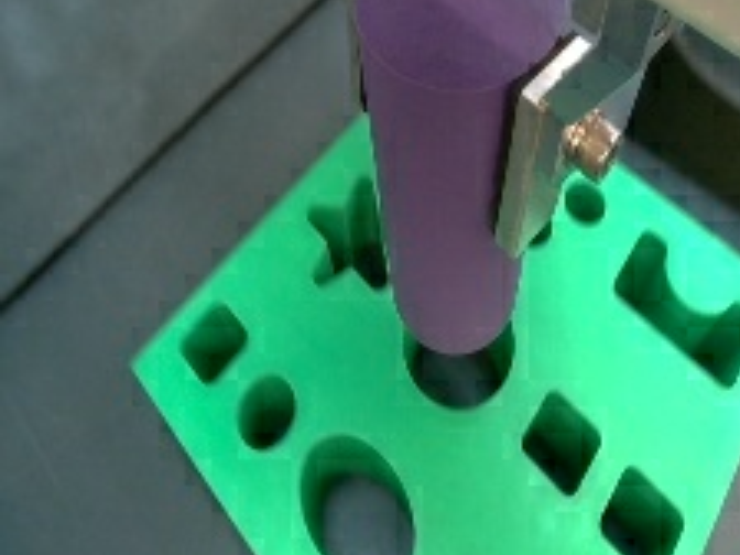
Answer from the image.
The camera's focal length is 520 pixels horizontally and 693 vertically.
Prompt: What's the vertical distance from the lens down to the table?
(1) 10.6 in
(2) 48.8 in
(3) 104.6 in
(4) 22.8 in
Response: (1)

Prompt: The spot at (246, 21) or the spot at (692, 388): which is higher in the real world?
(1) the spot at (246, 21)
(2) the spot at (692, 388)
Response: (2)

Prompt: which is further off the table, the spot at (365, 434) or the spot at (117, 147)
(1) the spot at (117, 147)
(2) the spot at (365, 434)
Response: (2)

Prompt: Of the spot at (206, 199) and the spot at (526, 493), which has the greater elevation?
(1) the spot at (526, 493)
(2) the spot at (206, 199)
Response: (1)

